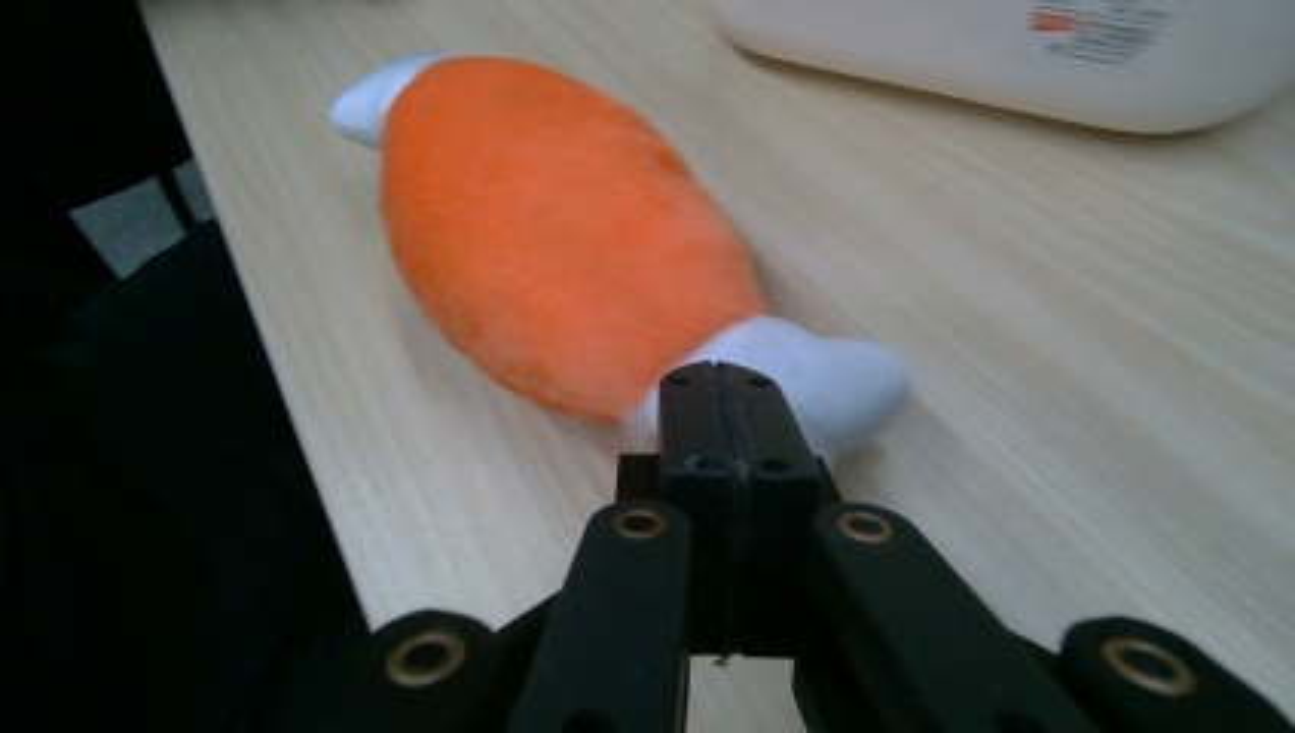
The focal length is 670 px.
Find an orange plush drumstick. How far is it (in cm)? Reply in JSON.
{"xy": [569, 248], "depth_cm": 13.7}
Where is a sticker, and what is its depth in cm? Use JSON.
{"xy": [1085, 32], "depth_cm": 15.9}
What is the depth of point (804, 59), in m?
0.211
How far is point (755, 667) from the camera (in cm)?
12.4
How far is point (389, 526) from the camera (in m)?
0.164
